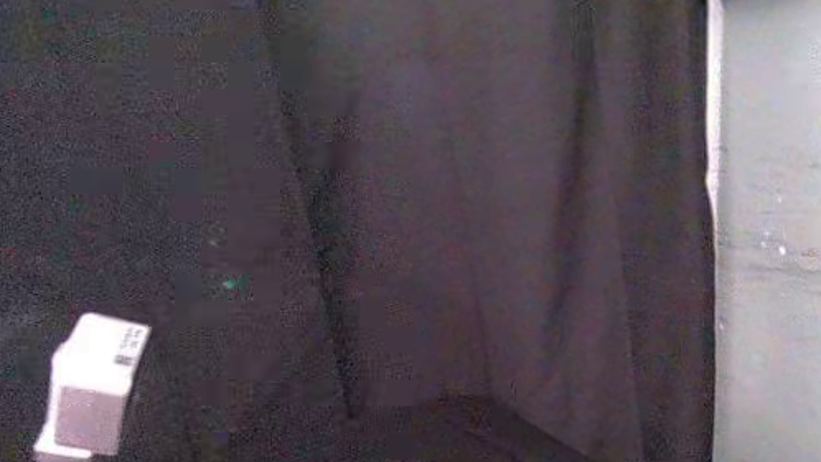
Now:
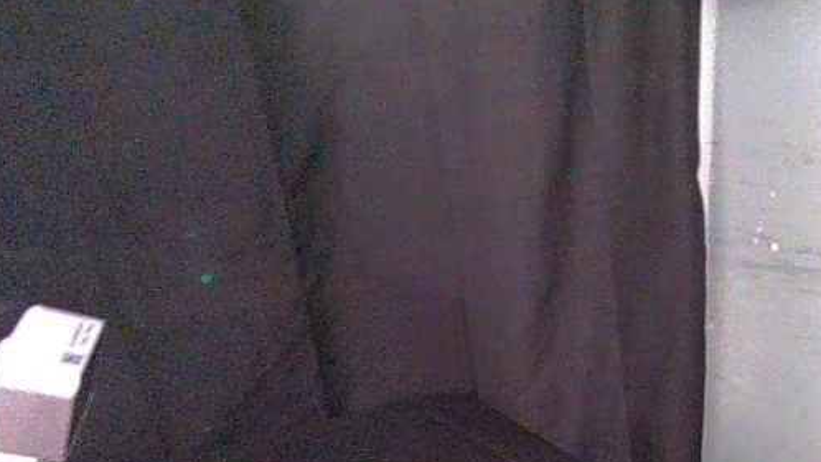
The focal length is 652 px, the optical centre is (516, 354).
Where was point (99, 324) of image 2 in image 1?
[145, 329]
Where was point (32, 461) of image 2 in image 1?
[87, 453]
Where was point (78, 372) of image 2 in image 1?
[129, 372]
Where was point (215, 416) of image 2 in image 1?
[239, 417]
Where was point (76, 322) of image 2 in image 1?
[126, 327]
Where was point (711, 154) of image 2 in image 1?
[719, 159]
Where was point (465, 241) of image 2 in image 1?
[479, 246]
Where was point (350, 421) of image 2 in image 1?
[368, 421]
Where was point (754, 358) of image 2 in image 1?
[762, 359]
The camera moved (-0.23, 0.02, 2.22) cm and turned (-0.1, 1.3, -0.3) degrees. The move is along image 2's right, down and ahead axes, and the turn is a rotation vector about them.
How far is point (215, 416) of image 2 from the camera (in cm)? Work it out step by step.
Match in image 1: (239, 417)
Lens distortion: small
Without the rotation = (239, 417) rotated by (0.1, -1.3, 0.3) degrees = (221, 415)
Shift in x = 221 − 215 = 6 px, too small to triangulate
Depth ≈ 74.3 cm
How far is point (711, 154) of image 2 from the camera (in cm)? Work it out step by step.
Match in image 1: (719, 159)
Lens distortion: small
Without the rotation = (719, 159) rotated by (0.1, -1.3, 0.3) degrees = (704, 160)
Shift in x = 704 − 711 = -7 px, too small to triangulate
Depth ≈ 81.1 cm
